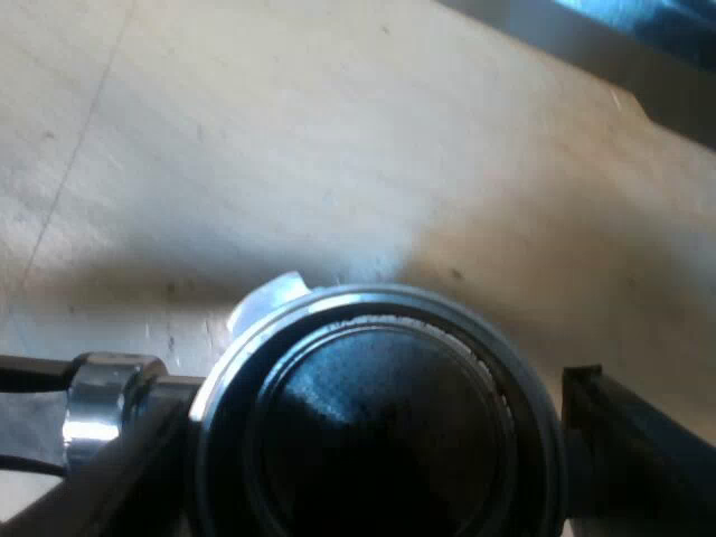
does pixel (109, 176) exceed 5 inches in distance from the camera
Yep
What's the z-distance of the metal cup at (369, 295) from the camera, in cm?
11.3 centimetres
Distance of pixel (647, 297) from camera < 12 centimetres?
Nope
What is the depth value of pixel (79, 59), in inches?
9.9 inches
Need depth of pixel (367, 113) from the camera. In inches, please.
9.3 inches
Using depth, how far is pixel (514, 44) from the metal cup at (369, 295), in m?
0.148 metres
